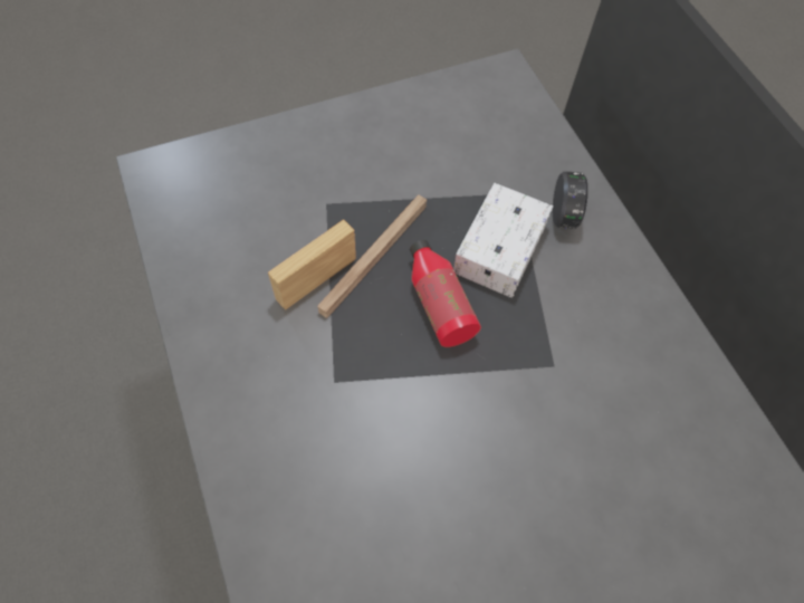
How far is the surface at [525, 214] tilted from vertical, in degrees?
90 degrees
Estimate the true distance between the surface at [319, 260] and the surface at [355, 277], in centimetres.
6.4 centimeters
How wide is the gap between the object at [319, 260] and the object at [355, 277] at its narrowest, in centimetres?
1.3 centimeters
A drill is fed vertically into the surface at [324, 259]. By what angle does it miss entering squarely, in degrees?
89 degrees
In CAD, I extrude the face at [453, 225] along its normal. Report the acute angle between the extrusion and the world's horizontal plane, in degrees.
90 degrees
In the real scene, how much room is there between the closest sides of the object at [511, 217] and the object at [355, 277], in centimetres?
8.7 centimeters
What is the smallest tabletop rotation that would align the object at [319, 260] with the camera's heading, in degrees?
45 degrees
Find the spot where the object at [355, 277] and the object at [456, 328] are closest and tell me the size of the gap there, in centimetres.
3.7 centimeters
